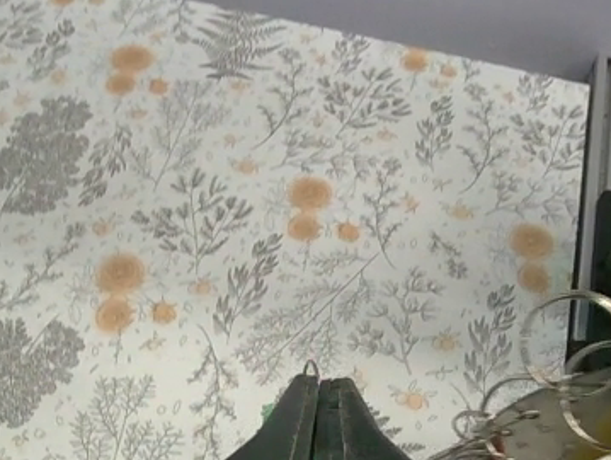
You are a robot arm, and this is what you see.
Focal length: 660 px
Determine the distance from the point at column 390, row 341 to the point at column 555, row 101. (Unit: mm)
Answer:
352
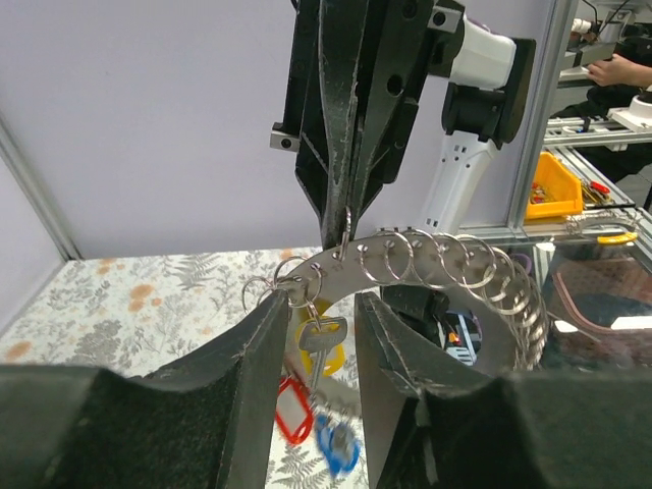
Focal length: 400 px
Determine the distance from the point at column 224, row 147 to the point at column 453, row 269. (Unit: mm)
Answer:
702
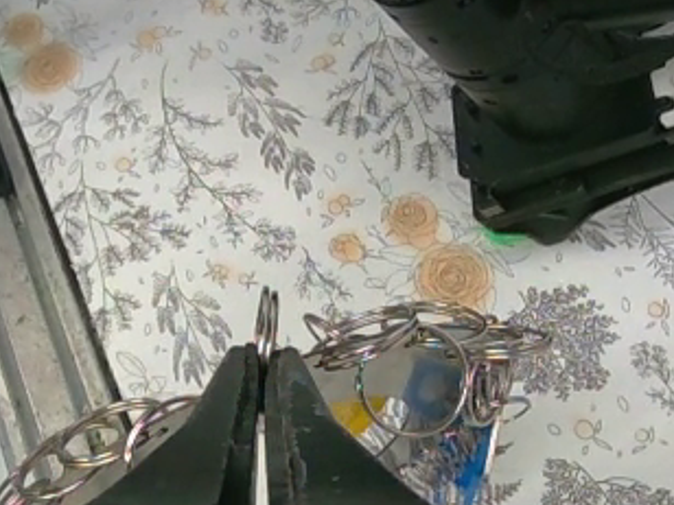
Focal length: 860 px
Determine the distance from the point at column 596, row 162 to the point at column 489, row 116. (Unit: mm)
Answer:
47
